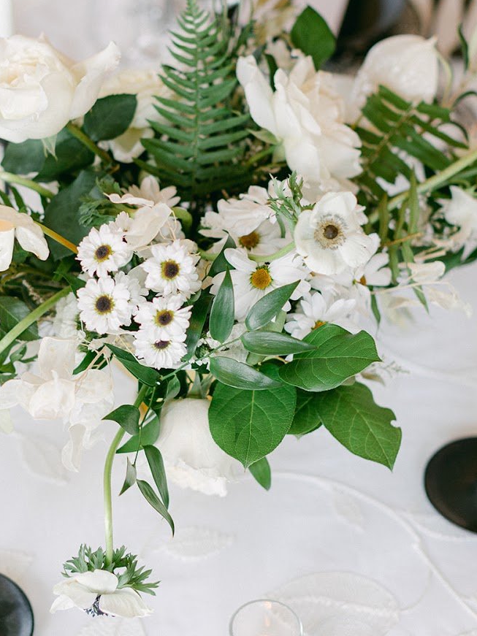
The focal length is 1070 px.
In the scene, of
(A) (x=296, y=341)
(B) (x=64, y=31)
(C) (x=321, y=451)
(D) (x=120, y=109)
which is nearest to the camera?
(A) (x=296, y=341)

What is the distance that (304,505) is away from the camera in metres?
1.03

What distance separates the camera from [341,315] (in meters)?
0.84

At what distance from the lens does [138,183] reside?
0.96m

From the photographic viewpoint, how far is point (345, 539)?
1.00 meters

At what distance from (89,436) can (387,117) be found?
431mm

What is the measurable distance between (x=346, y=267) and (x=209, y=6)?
0.81 meters

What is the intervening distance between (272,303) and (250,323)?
23 millimetres

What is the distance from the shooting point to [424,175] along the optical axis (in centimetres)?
109

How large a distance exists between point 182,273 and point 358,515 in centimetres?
37

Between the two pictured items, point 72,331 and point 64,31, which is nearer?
point 72,331

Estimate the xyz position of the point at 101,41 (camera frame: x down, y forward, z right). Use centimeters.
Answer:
(-40, 151, -20)

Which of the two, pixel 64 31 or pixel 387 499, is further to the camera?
pixel 64 31

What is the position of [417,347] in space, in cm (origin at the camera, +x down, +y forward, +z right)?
(3, 119, 20)

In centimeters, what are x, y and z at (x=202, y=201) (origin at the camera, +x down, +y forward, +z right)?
(-10, 94, -3)

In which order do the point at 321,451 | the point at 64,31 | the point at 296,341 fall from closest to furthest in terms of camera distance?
the point at 296,341
the point at 321,451
the point at 64,31

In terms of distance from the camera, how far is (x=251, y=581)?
0.96 metres

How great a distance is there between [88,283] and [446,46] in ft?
3.01

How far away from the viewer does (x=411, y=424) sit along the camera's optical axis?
1.11 m

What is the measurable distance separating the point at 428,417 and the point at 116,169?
0.42 m

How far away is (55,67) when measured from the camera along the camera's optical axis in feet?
2.64

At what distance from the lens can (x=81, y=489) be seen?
1024 millimetres

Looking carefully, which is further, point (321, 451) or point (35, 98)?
point (321, 451)
